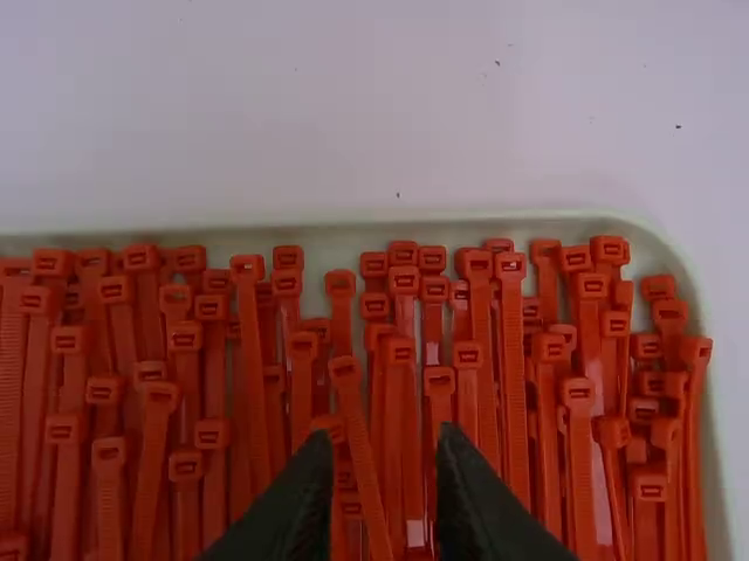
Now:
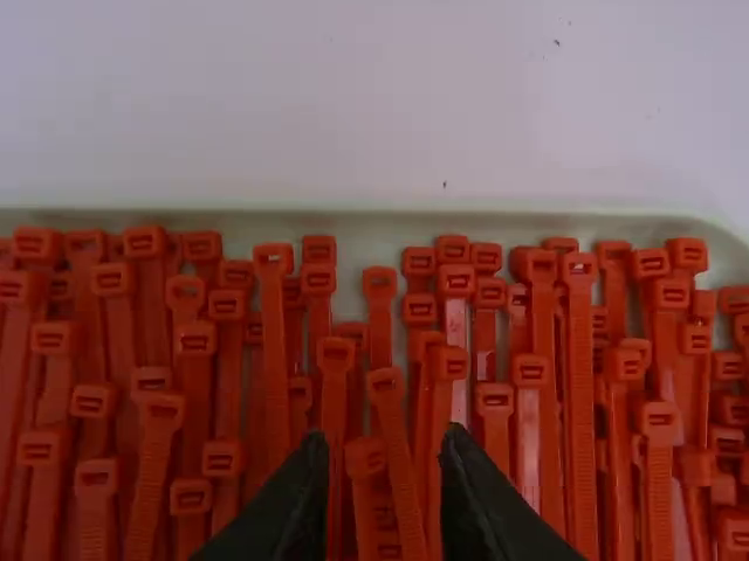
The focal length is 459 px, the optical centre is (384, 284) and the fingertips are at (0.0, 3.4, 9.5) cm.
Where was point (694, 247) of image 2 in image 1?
[613, 243]
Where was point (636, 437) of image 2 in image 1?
[560, 409]
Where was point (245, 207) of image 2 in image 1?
[223, 224]
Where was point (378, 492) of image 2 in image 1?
[342, 460]
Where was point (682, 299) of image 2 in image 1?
[600, 290]
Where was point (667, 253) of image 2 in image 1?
[589, 249]
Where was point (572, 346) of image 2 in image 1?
[505, 333]
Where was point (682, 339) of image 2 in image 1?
[602, 324]
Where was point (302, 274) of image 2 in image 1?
[273, 279]
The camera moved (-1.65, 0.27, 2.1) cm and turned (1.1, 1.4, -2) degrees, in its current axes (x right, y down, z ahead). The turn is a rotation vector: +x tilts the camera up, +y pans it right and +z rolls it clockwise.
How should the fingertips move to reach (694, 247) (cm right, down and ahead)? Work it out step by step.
In image 1: (613, 243)
Lens distortion: small
Corrected for the turn = (613, 243) rotated by (-1.1, -1.4, 2) degrees = (600, 260)
Shift in x = 600 - 694 = -94 px
Pixels from centre = 600 - 384 = 216 px
Depth = (focal length · move right - pixels from centre · move ahead) / shift = (459 · (-1.65) - 216 · 2.1) / (-94) = (-757.35 - 453.6) / (-94) = -1210.95 / (-94) = 12.9 cm
Right of the camera = (x - centre x) · depth / focal length = (694 - 384) · 12.9 / 459 = 8.7 cm
Down from the camera = (y - centre y) · depth / focal length = (247 - 284) · 12.9 / 459 = -1.0 cm
From the fingertips = (right, down, depth) - fingertips = (8.7, -1.0, 12.9) - (0.0, 3.4, 9.5) = (8.7, -4.4, 3.4) cm
Would the fingertips close on that exact spot? no
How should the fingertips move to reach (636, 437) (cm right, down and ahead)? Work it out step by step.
In image 1: (560, 409)
Lens distortion: small
Corrected for the turn = (560, 409) rotated by (-1.1, -1.4, 2) degrees = (544, 423)
Shift in x = 544 - 636 = -92 px
Pixels from centre = 544 - 384 = 160 px
Depth = (focal length · move right - pixels from centre · move ahead) / shift = (459 · (-1.65) - 160 · 2.1) / (-92) = (-757.35 - 336) / (-92) = -1093.35 / (-92) = 11.9 cm
Right of the camera = (x - centre x) · depth / focal length = (636 - 384) · 11.9 / 459 = 6.5 cm
Down from the camera = (y - centre y) · depth / focal length = (437 - 284) · 11.9 / 459 = 4.0 cm
From the fingertips = (right, down, depth) - fingertips = (6.5, 4.0, 11.9) - (0.0, 3.4, 9.5) = (6.5, 0.6, 2.4) cm
Would the fingertips close on that exact spot? no
